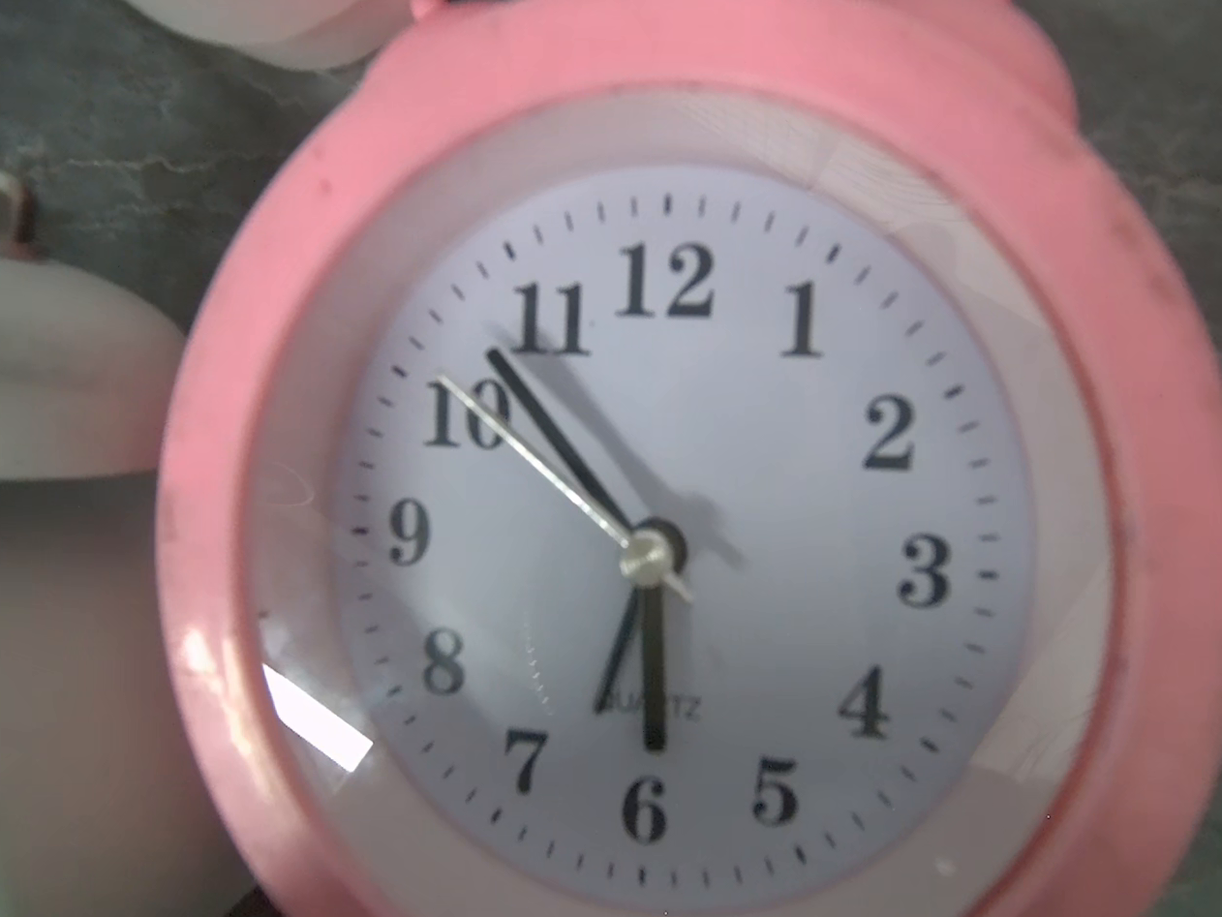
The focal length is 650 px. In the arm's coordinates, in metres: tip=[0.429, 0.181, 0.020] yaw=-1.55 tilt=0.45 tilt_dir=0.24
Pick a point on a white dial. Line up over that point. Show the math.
White dial: at (756, 376)
Where the gripper would land: (673, 803)
Error right in the image ≈ 0.011 m
Error up in the image ≈ 0.060 m
Image right, in the arm's axes = (cos(yaw), sin(yaw)) = (cos(-1.55), sin(-1.55)) = (0.021, -1.000)
Image up, in the arm's axes = (-sin(yaw), cos(yaw)) = (1.000, 0.021)
Move = error right * image right + error up * image up = 0.011 * (0.021, -1.000) + 0.060 * (1.000, 0.021) = (0.060, -0.010) m
New position = tip + move = (0.429, 0.181) + (0.060, -0.010) = (0.489, 0.171) m
Length of the move = sqrt(0.060^2 + (-0.010)^2) = 0.061 m
Lined up already (within 0.02 m)? 0.061 >= 0.02, so no
